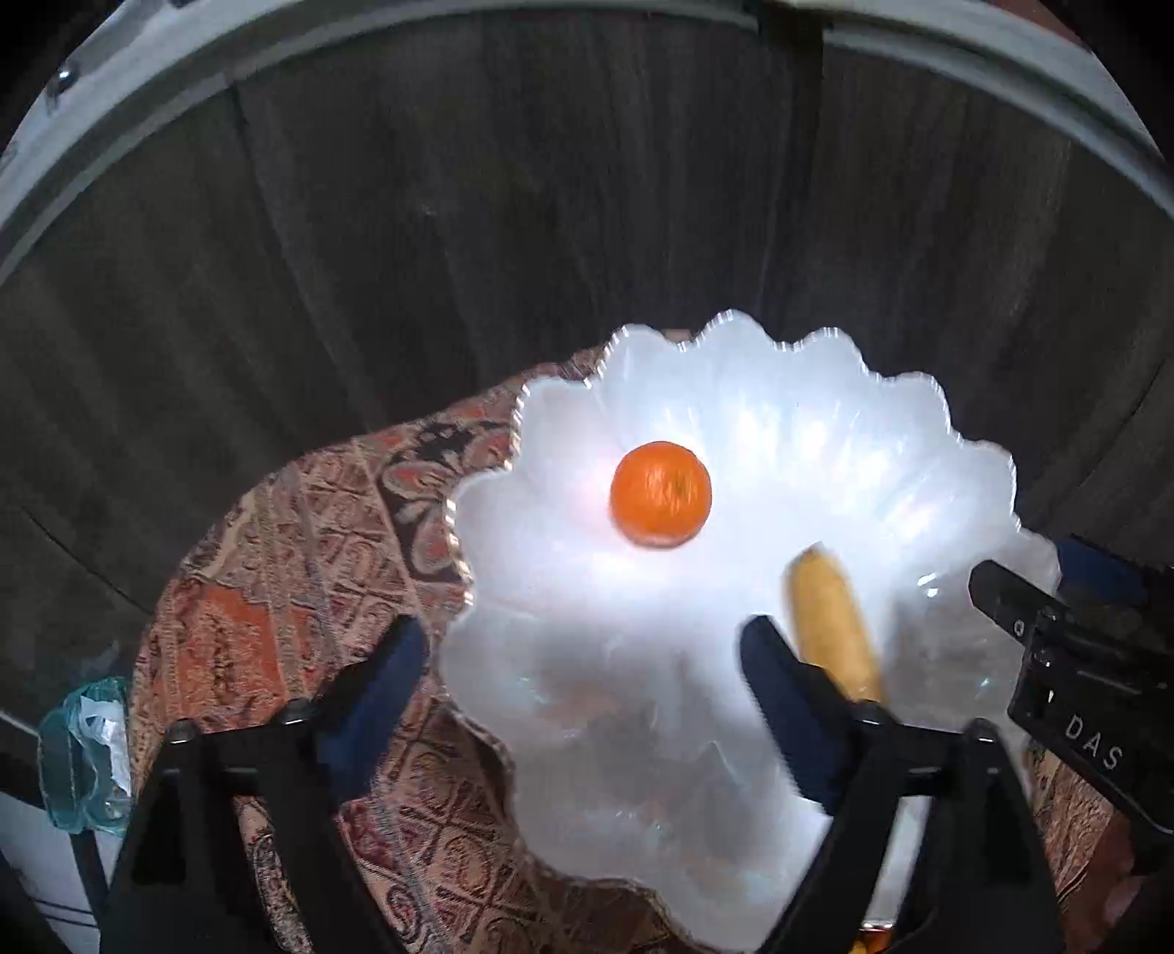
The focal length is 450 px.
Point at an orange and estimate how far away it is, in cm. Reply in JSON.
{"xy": [660, 494], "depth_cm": 19.1}
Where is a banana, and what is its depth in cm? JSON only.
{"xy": [833, 624], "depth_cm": 17.0}
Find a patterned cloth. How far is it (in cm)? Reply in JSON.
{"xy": [307, 529], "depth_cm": 23.9}
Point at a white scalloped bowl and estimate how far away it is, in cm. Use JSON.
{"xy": [917, 441], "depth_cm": 19.8}
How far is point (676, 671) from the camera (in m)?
0.18
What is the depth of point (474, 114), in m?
0.21
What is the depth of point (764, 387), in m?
0.23
